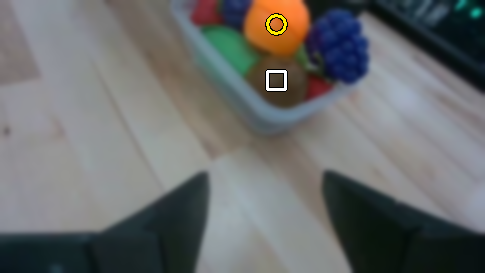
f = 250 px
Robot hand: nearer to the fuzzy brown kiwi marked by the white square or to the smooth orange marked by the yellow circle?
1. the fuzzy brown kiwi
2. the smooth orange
1.
